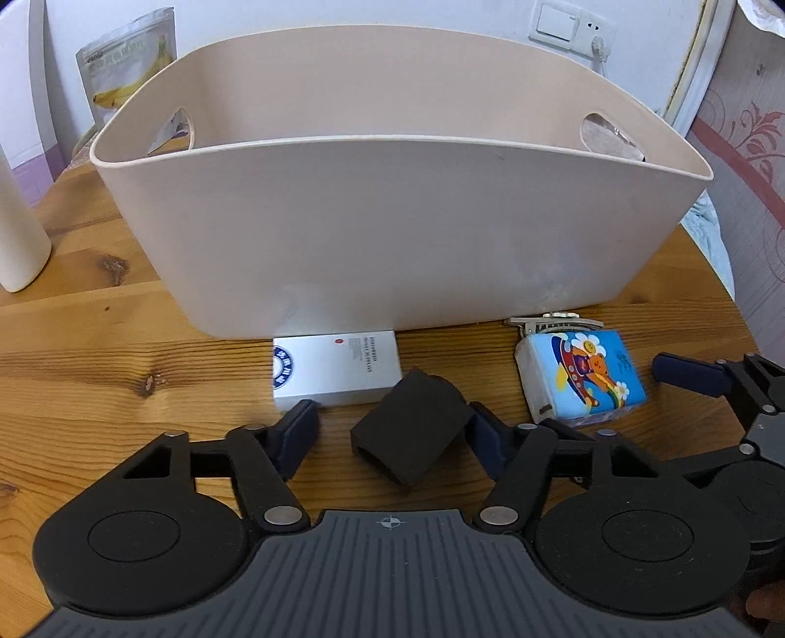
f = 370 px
### If a detector's box slid from the hair clip onto the black foam block near (410,430) by mistake, did it slide left or right?
Left

### If the column index for the black foam block near (410,430) were accidentally copied from the hair clip, would it be too small or too large, with columns numbered left to right?
Too large

